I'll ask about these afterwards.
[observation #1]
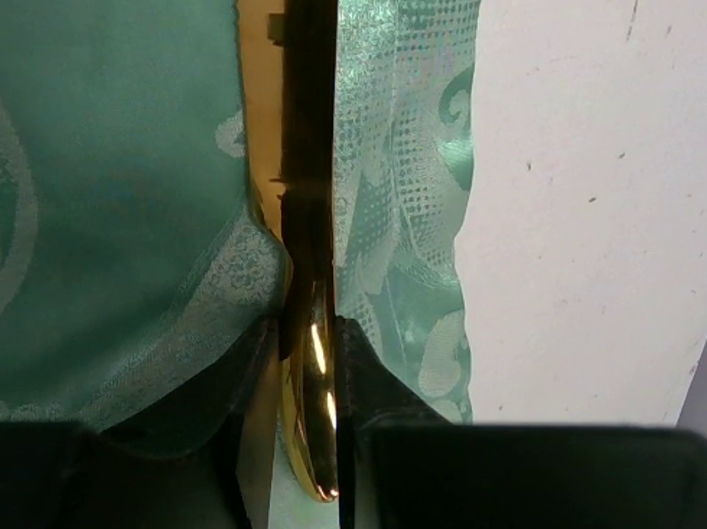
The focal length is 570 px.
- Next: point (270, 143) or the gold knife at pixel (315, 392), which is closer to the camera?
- Point (270, 143)
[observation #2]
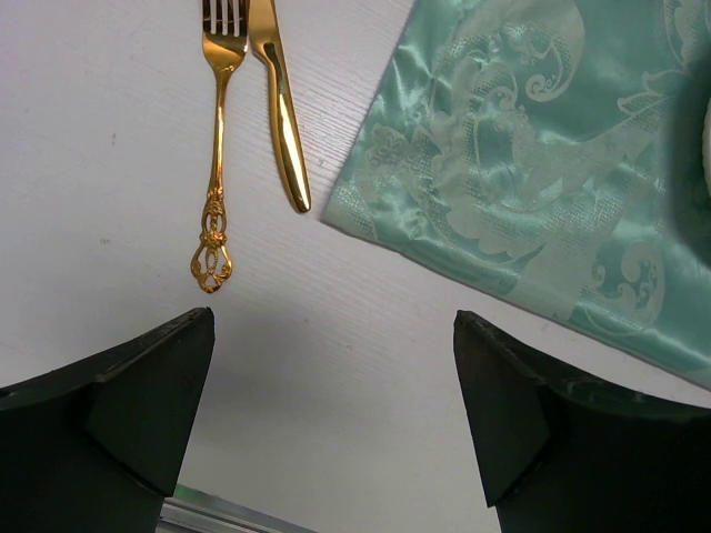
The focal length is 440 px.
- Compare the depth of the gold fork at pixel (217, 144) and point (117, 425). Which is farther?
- The gold fork at pixel (217, 144)
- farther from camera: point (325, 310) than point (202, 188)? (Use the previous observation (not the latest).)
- Yes
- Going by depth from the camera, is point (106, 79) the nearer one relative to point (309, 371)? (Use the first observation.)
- Yes
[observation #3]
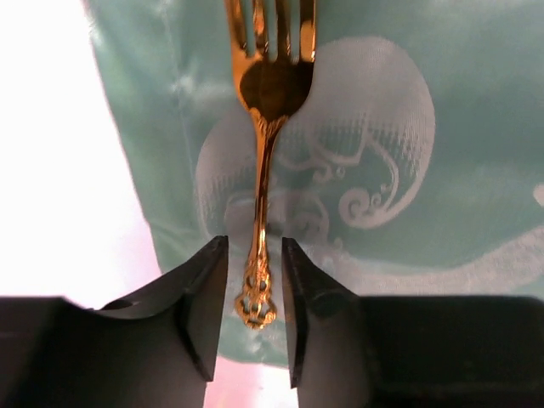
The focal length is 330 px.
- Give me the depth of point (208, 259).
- 5 inches
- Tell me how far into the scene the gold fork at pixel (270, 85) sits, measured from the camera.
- 4 inches
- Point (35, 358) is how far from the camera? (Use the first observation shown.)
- 4 inches
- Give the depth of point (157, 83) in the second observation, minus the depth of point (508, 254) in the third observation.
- 5 inches
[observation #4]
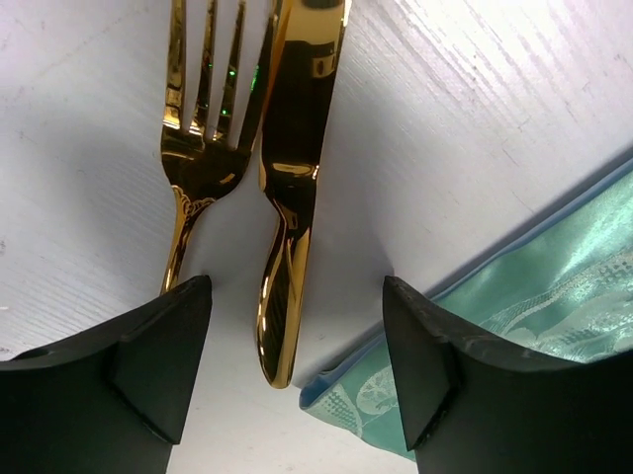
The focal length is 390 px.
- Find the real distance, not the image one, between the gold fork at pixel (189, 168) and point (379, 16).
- 3 inches
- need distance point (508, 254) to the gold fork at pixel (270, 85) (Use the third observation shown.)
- 4 inches
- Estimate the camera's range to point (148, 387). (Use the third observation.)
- 3 inches
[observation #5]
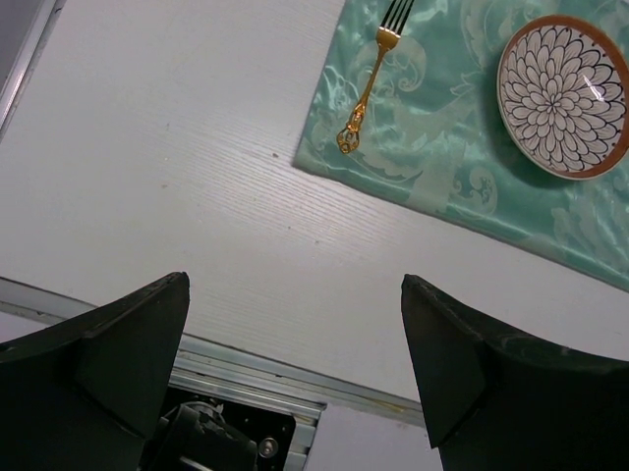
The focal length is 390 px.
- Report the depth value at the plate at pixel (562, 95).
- 19 inches
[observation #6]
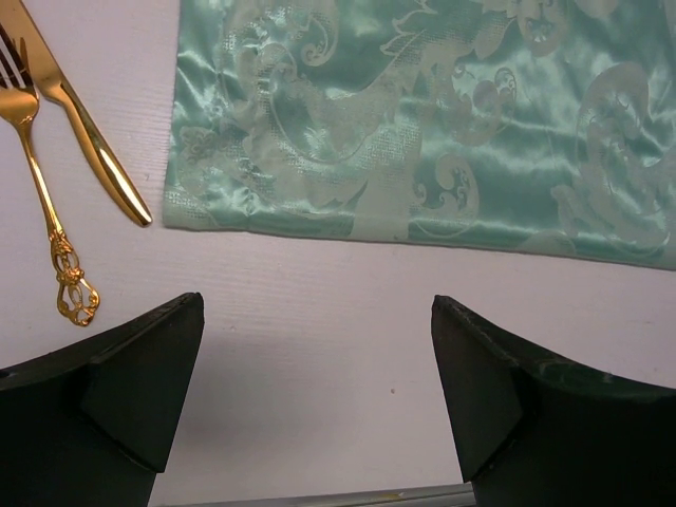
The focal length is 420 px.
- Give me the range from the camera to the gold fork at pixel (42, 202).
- 11 inches
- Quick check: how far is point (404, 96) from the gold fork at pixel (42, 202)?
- 11 inches
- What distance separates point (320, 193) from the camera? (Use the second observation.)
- 11 inches
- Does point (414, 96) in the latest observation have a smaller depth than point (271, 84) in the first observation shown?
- No
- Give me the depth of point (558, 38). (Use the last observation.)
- 15 inches
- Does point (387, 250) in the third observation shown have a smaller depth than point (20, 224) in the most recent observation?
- Yes
